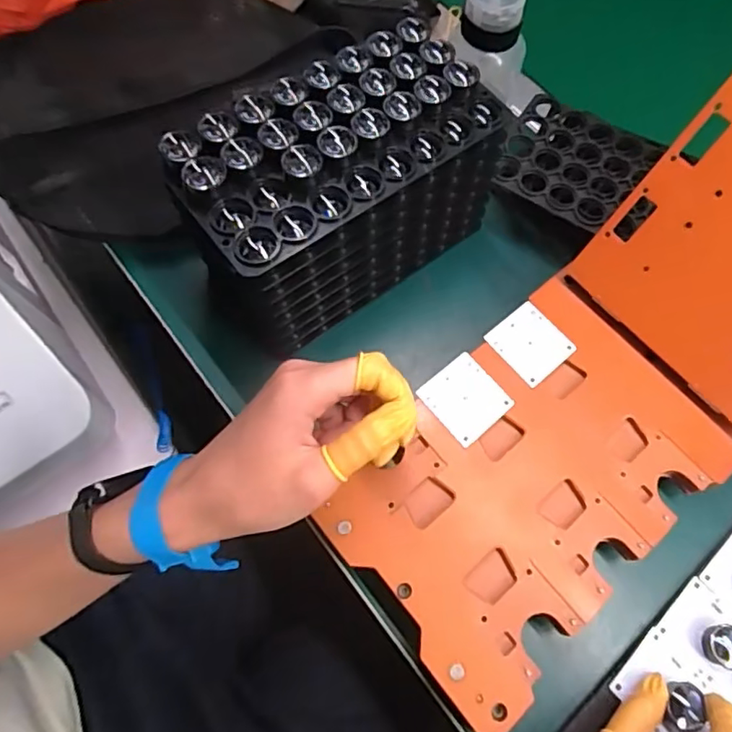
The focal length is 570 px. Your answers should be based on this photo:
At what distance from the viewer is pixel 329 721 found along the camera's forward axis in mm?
449

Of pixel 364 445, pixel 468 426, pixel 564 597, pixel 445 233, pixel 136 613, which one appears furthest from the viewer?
pixel 136 613

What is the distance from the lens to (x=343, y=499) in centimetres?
34.9

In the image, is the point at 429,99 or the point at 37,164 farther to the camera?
the point at 37,164

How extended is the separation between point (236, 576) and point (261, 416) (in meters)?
0.29

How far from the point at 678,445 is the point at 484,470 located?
0.12m

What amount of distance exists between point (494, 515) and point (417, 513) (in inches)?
1.81

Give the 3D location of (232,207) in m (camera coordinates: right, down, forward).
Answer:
(-0.071, -0.088, 0.319)

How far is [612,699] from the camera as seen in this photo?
12.94 inches

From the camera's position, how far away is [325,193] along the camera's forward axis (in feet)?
1.05

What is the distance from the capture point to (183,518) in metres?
0.31

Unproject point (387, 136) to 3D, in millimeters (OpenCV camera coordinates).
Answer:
(15, -135, 327)

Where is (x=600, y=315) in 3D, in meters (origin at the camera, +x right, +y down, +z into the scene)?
(0.165, -0.036, 0.381)

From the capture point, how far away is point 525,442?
356mm

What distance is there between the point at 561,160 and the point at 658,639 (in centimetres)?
32.9

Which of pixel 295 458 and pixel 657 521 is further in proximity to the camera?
pixel 657 521

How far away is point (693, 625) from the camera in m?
0.34

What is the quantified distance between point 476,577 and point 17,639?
281 millimetres

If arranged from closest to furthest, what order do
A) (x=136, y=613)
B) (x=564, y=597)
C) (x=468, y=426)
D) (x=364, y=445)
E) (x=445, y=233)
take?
(x=364, y=445)
(x=564, y=597)
(x=468, y=426)
(x=445, y=233)
(x=136, y=613)

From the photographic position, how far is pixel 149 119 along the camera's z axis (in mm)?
466

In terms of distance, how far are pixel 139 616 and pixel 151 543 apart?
0.24m

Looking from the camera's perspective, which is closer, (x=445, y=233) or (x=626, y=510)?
(x=626, y=510)

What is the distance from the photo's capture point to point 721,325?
0.33 meters
